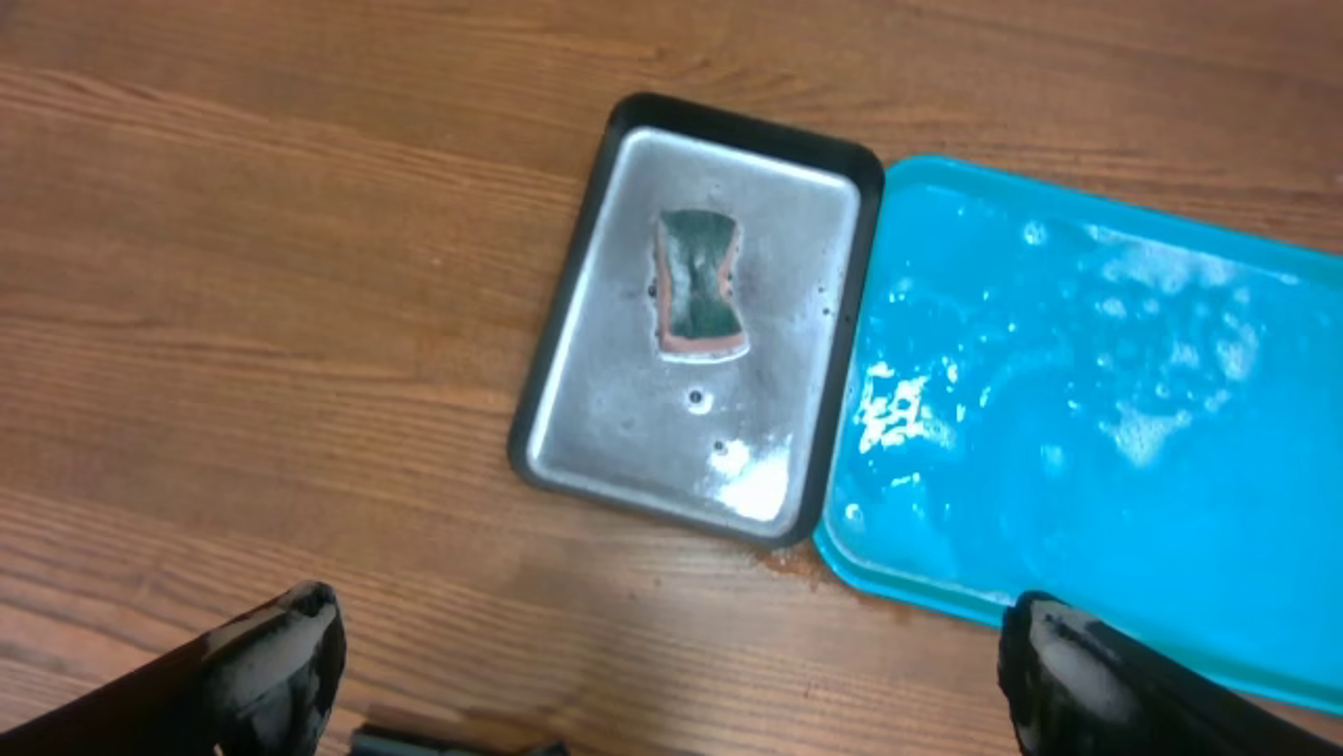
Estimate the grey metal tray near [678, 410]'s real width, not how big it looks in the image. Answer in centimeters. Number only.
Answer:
19.3
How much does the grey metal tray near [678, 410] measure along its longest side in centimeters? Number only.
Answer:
27.2
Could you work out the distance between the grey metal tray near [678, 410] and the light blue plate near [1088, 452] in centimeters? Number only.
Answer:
26.9
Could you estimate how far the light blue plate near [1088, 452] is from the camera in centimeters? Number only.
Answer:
44.2
